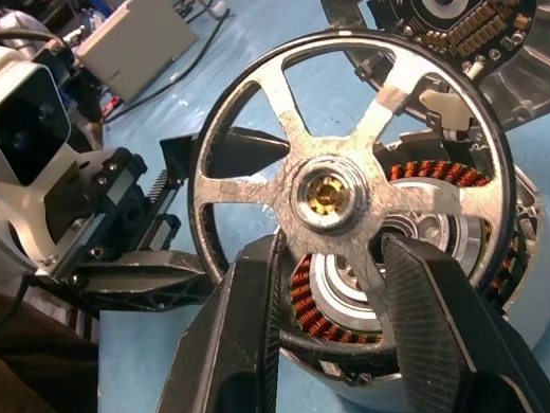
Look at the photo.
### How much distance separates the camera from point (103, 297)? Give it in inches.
~6.8 in

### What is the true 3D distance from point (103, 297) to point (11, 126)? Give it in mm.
~78 mm

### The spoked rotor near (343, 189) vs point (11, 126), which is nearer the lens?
the spoked rotor near (343, 189)

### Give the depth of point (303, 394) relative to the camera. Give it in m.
~0.165 m

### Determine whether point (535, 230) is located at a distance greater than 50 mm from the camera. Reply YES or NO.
YES

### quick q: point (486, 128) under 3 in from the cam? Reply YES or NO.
NO

